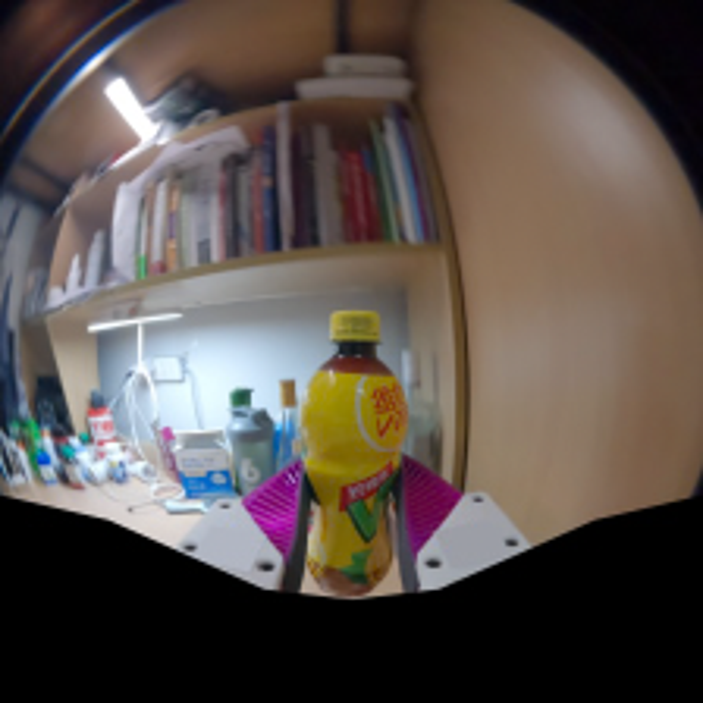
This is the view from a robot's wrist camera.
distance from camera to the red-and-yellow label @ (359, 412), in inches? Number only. 3.9
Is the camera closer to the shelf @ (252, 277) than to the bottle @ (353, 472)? nope
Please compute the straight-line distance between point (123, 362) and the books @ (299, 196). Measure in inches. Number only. 32.9
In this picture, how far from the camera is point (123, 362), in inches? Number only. 27.6
